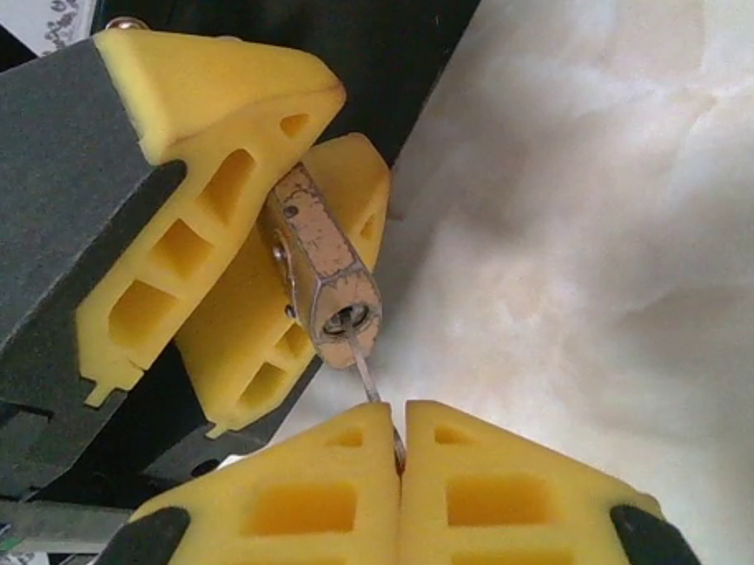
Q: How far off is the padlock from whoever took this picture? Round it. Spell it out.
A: Four inches
